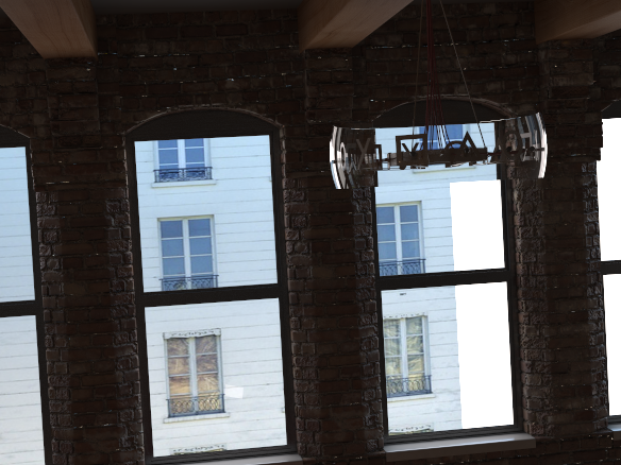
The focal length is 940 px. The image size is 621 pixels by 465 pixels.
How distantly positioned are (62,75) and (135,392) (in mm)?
1899

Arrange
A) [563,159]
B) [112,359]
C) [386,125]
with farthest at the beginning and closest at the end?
[563,159] > [112,359] > [386,125]

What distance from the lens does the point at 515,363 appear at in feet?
19.9

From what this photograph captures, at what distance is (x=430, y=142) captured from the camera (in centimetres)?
319

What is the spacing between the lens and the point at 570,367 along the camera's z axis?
595 centimetres

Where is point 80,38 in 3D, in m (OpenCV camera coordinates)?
(-1.14, -0.96, 4.61)

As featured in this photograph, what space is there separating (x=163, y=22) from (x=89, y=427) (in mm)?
2404

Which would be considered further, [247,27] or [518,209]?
[518,209]

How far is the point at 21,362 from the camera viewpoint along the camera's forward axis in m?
5.59

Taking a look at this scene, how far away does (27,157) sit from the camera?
219 inches

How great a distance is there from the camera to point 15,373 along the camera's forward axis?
558 cm

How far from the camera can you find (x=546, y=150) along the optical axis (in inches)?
135

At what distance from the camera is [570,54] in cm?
566

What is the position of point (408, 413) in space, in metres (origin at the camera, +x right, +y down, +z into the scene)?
(0.62, 1.14, 5.98)

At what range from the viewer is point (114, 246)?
18.0 feet

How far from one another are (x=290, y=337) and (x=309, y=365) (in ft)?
0.73

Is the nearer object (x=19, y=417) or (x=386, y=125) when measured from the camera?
(x=386, y=125)

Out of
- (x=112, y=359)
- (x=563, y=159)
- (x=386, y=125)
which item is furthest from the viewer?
(x=563, y=159)

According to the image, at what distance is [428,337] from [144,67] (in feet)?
7.93

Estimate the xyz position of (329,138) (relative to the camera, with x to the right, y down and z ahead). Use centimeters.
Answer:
(11, -56, 562)

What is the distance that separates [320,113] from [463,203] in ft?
3.79

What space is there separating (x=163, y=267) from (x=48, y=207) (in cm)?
77
